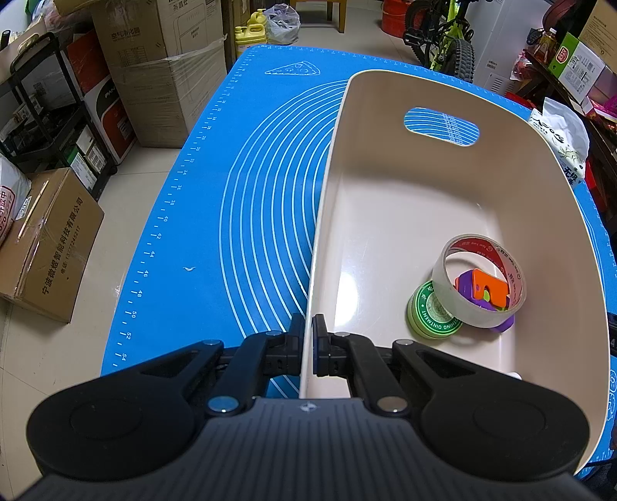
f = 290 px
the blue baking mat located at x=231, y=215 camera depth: 26.5 centimetres.
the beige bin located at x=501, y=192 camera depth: 25.9 centimetres.
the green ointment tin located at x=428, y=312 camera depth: 20.9 centimetres.
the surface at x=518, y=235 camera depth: 23.5 centimetres.
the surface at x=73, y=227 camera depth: 61.3 centimetres.
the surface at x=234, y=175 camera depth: 28.9 centimetres.
